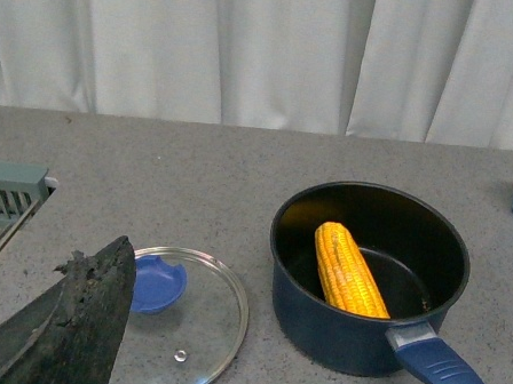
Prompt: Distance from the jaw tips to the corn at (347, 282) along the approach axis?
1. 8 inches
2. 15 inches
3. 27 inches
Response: 1.

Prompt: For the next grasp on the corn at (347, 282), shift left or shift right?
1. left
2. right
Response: 2.

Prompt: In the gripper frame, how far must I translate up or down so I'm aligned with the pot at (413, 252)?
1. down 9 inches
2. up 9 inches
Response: 1.

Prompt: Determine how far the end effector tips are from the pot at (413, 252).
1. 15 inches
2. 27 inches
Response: 1.

